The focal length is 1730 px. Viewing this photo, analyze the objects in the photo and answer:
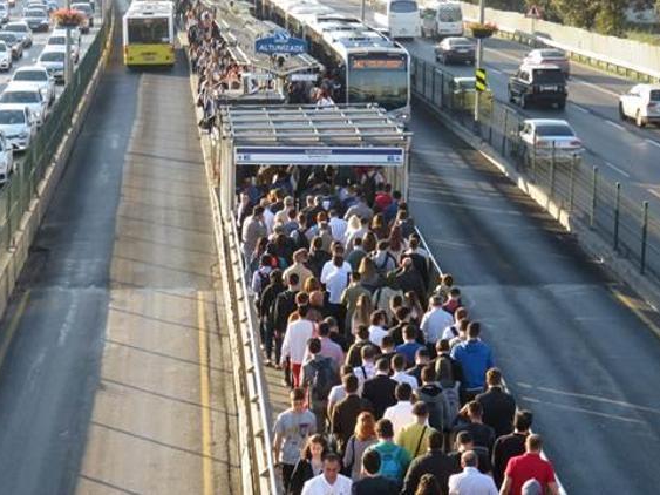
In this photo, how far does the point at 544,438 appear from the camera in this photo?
21.0 m

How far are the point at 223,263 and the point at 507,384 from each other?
26.6 feet

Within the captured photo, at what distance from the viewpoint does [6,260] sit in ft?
96.1

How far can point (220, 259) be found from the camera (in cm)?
3125

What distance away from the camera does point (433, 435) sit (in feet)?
45.9

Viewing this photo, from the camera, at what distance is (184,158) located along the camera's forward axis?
46.7 m

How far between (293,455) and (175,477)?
402 cm

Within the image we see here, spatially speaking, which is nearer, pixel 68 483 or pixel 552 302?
pixel 68 483

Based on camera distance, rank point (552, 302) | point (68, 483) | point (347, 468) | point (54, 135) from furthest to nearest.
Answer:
point (54, 135)
point (552, 302)
point (68, 483)
point (347, 468)

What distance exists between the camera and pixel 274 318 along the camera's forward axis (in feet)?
69.4

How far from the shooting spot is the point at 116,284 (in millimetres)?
30510

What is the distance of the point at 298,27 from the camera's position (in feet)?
225

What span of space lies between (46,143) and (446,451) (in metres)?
26.6

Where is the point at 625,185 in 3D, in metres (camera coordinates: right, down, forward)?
(7.10, -1.48, 41.60)

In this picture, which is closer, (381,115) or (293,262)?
(293,262)

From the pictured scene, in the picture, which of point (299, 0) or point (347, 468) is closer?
point (347, 468)

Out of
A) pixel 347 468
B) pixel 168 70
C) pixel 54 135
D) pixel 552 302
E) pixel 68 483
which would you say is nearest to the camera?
pixel 347 468

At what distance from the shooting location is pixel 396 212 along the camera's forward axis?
1081 inches

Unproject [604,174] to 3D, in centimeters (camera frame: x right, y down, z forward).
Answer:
(685, -183, 4320)

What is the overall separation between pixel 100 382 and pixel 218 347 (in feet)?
8.60

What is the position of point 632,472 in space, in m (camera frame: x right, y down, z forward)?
(3.45, 2.56, 19.72)

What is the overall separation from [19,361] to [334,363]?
859 cm

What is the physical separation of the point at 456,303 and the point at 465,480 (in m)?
6.68
